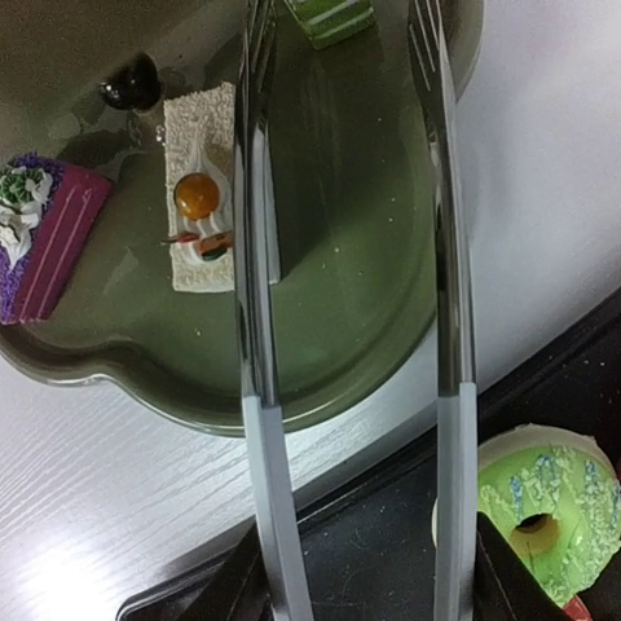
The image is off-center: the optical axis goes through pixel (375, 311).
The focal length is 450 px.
In cm, how far is the green doughnut from the fingertips along x, y and z, given camera axes x right, y down, z forward? Positive values mean it lies in that axis's positive direction from the fingertips. (5.4, -0.1, 2.9)
